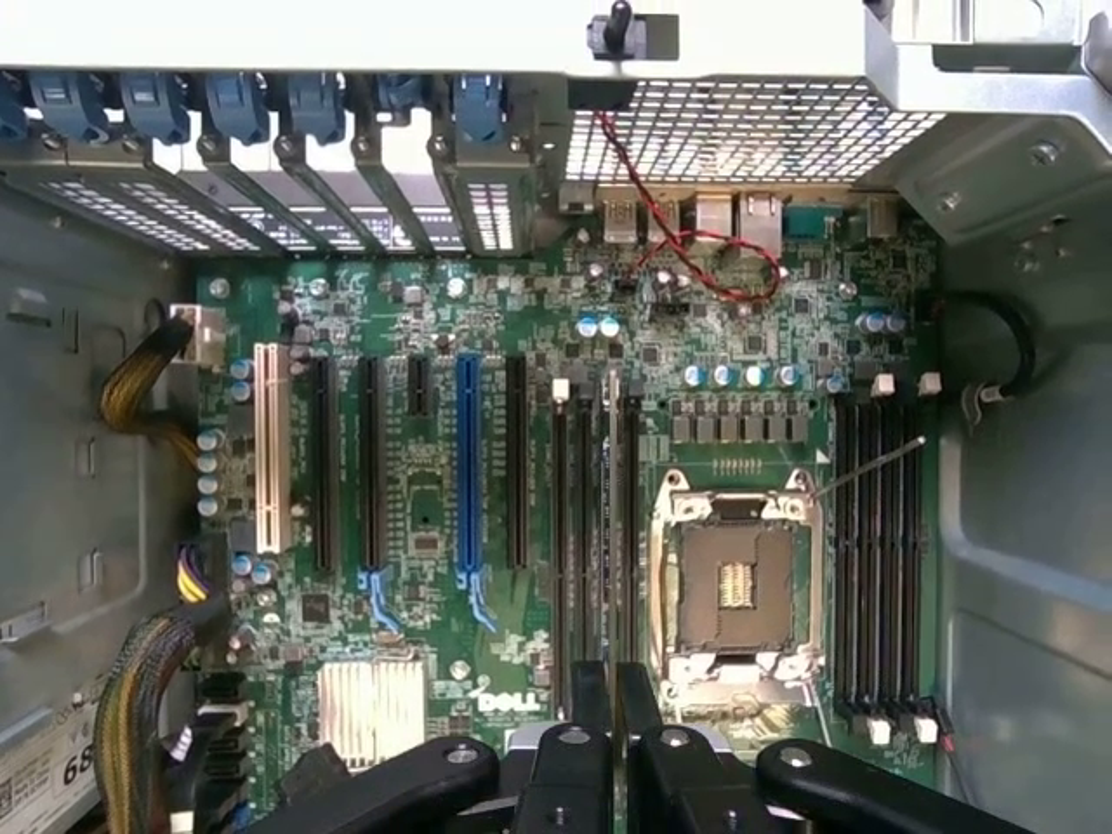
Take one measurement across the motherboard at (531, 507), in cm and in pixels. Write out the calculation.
Physical size ≈ 31.9 cm
Opposite edges: (204, 522), (935, 490)
Size in pixels = √((935 - 204)² + (522 - 490)²) = 732 px
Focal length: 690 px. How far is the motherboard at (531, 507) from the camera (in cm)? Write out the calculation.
Distance from the camera = focal length · physical size / size in pixels = 690 · 31.9 / 732 = 30.1 cm
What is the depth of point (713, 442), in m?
0.294
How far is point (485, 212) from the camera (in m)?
0.229
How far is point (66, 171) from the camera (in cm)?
18.5
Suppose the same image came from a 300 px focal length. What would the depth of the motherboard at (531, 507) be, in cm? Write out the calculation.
Distance from the camera = focal length · physical size / size in pixels = 300 · 31.9 / 732 = 13.1 cm
